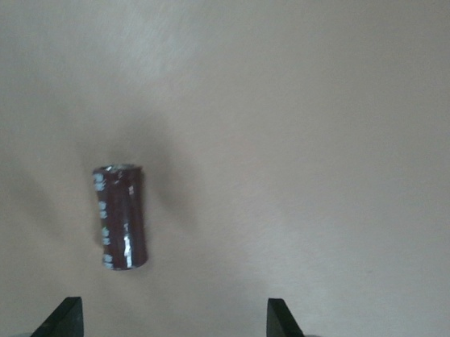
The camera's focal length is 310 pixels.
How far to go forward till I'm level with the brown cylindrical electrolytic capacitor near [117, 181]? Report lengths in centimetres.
roughly 2.2 centimetres
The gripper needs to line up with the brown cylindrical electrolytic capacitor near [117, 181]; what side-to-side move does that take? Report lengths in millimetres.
left by 34 millimetres
